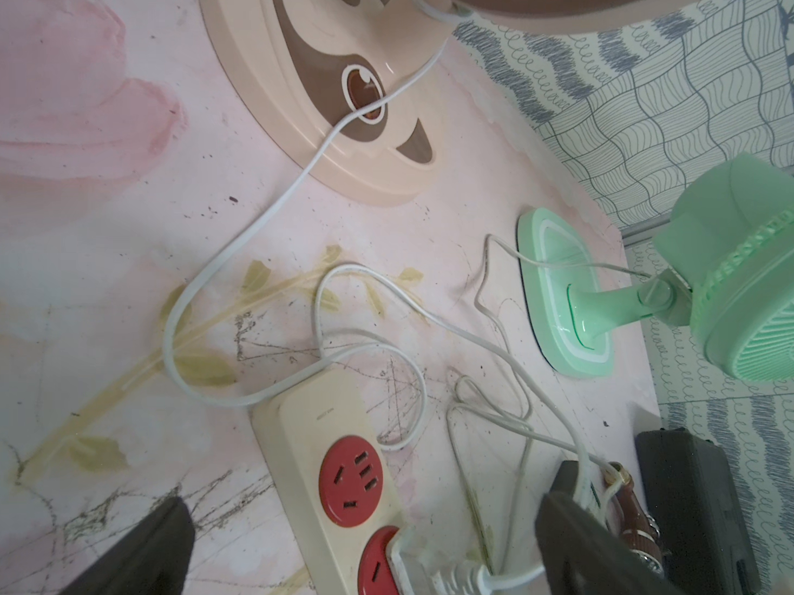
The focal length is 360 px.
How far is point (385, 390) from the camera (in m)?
0.239
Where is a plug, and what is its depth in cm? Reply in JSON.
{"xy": [428, 576], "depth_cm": 15.7}
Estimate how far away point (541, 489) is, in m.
0.332
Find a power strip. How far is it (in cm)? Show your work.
Location: (316, 438)
Edge pixels: (296, 538), (398, 499)
Apparent size = sqrt((398 - 296)^2 + (538 - 499)^2) = 109 px
Actual size ≈ 5.2 cm
Distance from the camera = focal length * actual size / apparent size = 360 * 5.2 / 109 = 17.2 cm
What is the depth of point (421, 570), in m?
0.160
